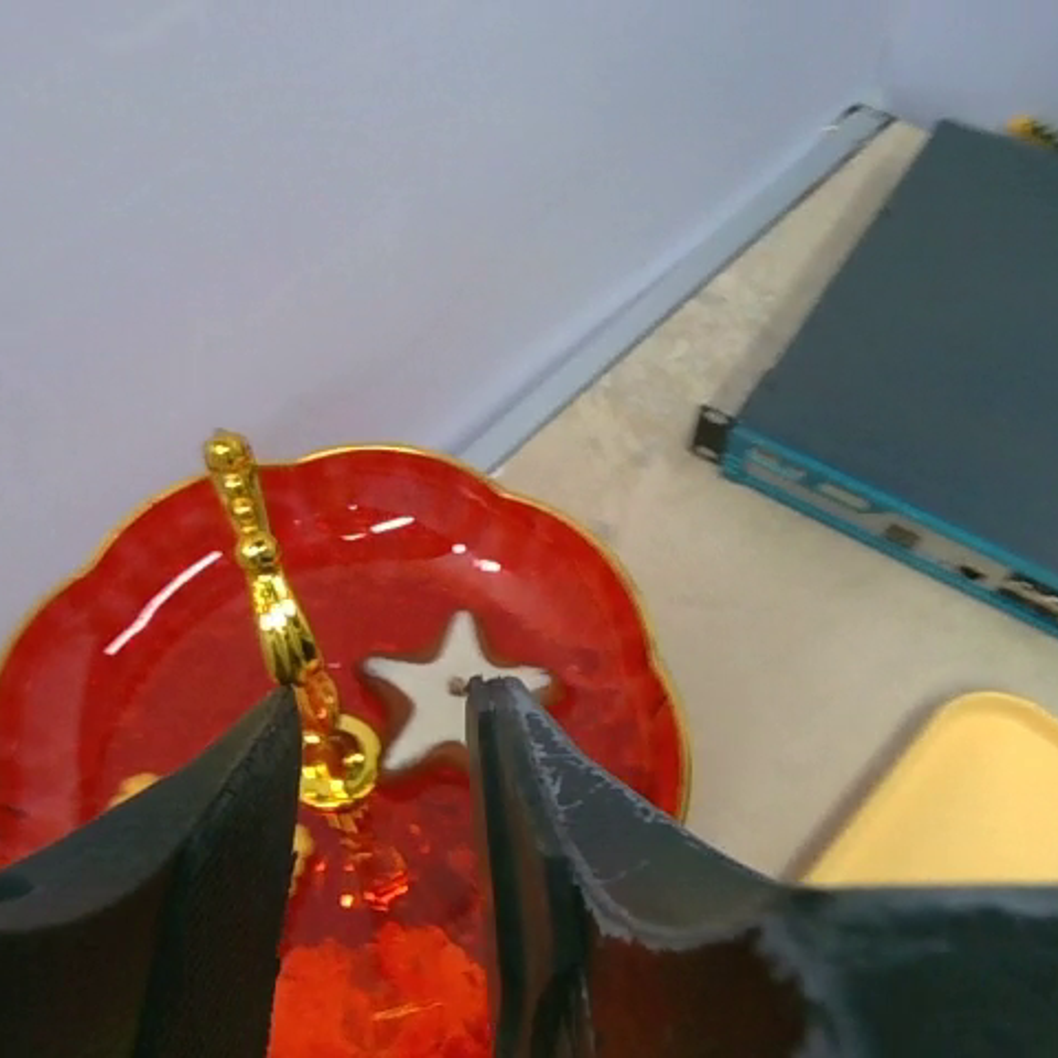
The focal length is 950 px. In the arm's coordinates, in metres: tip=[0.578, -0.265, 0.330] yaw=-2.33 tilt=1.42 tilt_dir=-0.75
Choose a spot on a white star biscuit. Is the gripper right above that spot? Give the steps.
White star biscuit: pixel (430, 682)
Spot straight below the gripper: (445, 839)
Gap right in the picture: about -0.003 m
Gap up in the picture: about 0.035 m
Picture right, in the arm's axes = (cos(yaw), sin(yaw)) = (cos(-2.33), sin(-2.33)) = (-0.688, -0.725)
Picture up, in the arm's axes = (-sin(yaw), cos(yaw)) = (0.725, -0.688)
Move = gap right * picture right + gap up * picture up = -0.003 * (-0.688, -0.725) + 0.035 * (0.725, -0.688) = (0.027, -0.022) m
New position = tip + move = (0.578, -0.265) + (0.027, -0.022) = (0.605, -0.287) m
Length of the move = sqrt(0.027^2 + (-0.022)^2) = 0.035 m
Lined up (within 0.02 m)? 0.035 >= 0.02, so no
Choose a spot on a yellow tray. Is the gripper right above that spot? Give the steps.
Yellow tray: pixel (1001, 805)
Spot straight below the gripper: (445, 839)
Gap right in the picture: about 0.229 m
Gap up in the picture: about 0.070 m
Picture right, in the arm's axes = (cos(yaw), sin(yaw)) = (cos(-2.33), sin(-2.33)) = (-0.688, -0.725)
Picture up, in the arm's axes = (-sin(yaw), cos(yaw)) = (0.725, -0.688)
Move = gap right * picture right + gap up * picture up = 0.229 * (-0.688, -0.725) + 0.070 * (0.725, -0.688) = (-0.107, -0.214) m
New position = tip + move = (0.578, -0.265) + (-0.107, -0.214) = (0.471, -0.479) m
Length of the move = sqrt((-0.107)^2 + (-0.214)^2) = 0.239 m
Lined up (within 0.02 m)? 0.239 >= 0.02, so no
